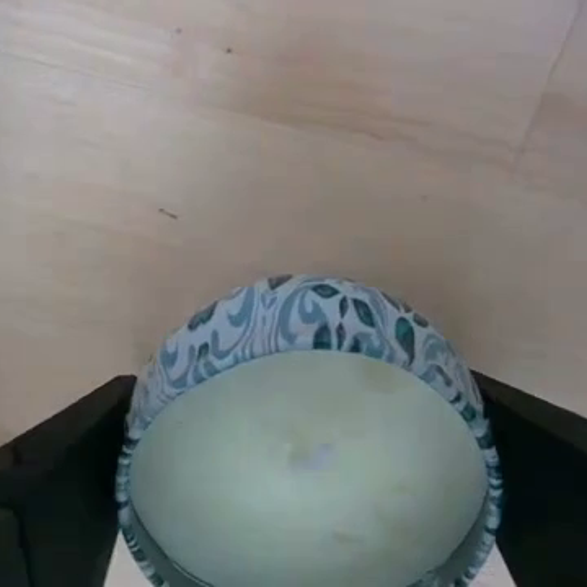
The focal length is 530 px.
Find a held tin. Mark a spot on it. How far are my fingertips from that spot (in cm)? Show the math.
Where the fingertips would meet: at (288, 391), depth ~ 11.0 cm
Held tin: at (308, 441), depth ~ 8.4 cm
Ahead = object depth - fingertip depth = 8.4 - 11.0 = -2.6 cm
Right of the fingertips ~ 0.1 cm
Down from the fingertips ~ 0.4 cm
Straight-line distance = sqrt(ahead**2 + right**2 + down**2) = sqrt((-2.6)**2 + 0.1**2 + 0.4**2) = 2.6 cm
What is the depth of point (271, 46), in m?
0.089
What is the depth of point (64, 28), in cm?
9.1
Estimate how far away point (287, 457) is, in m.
0.085
